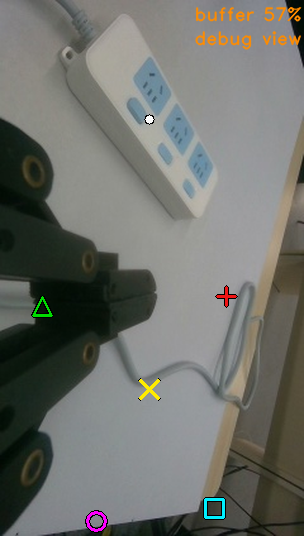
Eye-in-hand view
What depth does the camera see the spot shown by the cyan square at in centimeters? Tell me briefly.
Roughly 168.9 centimeters.
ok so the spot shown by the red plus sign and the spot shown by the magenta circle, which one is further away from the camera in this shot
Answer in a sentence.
The spot shown by the red plus sign, it's more distant.
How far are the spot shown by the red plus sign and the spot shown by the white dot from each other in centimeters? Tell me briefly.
Roughly 24.4 centimeters.
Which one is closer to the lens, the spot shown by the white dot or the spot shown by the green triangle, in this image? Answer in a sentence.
The spot shown by the green triangle is closer.
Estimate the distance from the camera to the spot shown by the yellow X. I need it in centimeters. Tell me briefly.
Somewhere near 27.6 centimeters.
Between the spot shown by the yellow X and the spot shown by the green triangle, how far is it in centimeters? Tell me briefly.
22.7 centimeters
